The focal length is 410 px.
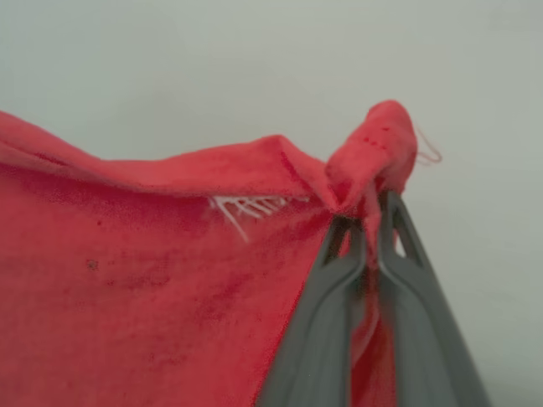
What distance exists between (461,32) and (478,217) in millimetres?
239

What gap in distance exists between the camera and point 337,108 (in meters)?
0.527

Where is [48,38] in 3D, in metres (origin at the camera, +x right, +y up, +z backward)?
(-0.333, 0.253, -0.687)

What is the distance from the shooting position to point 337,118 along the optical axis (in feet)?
1.748

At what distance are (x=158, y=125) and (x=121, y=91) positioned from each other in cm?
7.4

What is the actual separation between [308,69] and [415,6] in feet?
0.505

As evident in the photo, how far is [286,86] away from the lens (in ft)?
1.790

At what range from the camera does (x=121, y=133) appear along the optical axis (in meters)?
0.706

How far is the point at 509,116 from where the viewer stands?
17.12 inches

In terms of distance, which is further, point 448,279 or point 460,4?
point 448,279

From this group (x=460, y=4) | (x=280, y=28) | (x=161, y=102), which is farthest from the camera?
(x=161, y=102)

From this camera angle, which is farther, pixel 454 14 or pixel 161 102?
pixel 161 102

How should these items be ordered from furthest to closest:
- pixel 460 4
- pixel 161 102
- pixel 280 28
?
pixel 161 102 > pixel 280 28 > pixel 460 4

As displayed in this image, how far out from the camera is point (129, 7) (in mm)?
599

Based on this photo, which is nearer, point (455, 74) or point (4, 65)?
point (455, 74)

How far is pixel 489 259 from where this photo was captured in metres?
0.525

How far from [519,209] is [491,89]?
0.538 ft

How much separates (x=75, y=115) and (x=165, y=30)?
9.41 inches

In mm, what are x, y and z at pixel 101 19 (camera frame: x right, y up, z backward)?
(-237, 262, -628)

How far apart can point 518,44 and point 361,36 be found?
0.182m

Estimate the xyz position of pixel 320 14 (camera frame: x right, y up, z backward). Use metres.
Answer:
(0.058, 0.230, -0.486)

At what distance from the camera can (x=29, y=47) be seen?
71.1 cm

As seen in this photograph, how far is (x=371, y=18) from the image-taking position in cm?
46.0
